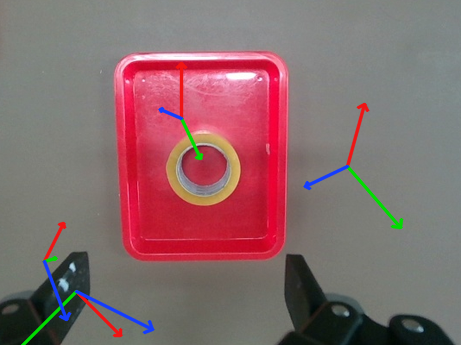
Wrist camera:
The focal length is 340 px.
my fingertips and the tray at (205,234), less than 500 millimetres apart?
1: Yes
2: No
1
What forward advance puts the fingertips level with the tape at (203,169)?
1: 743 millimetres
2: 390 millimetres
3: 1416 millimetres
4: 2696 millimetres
2
